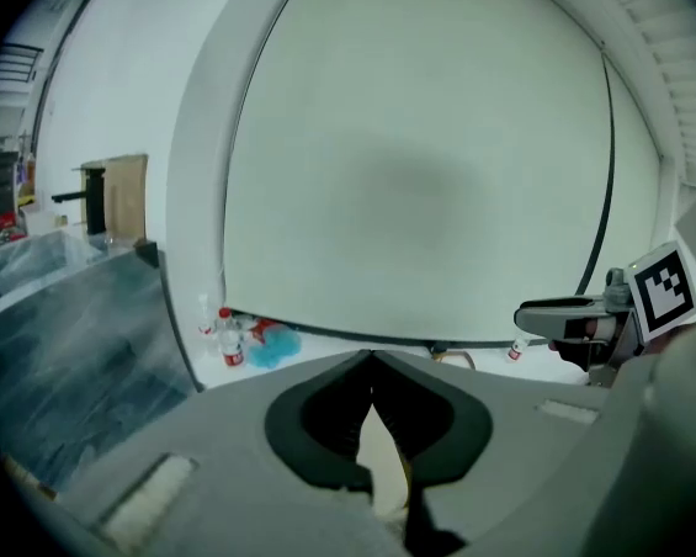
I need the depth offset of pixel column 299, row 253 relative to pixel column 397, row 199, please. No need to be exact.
The depth gap between pixel column 397, row 199 and the farther pixel column 299, row 253 is 83 mm.
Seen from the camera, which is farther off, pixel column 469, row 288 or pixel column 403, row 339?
Measured from the camera, the farther of pixel column 469, row 288 and pixel column 403, row 339 is pixel column 403, row 339.
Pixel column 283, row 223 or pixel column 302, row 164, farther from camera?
Out of pixel column 283, row 223 and pixel column 302, row 164, the one further from the camera is pixel column 283, row 223.
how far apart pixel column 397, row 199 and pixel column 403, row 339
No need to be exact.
The distance separating pixel column 397, row 199 and pixel column 403, row 339 is roughly 616 mm.
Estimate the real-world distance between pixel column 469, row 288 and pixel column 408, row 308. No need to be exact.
distance from pixel column 469, row 288 to pixel column 408, row 308 is roughly 243 mm
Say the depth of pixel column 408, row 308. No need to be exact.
Pixel column 408, row 308 sits 640 mm from the camera.
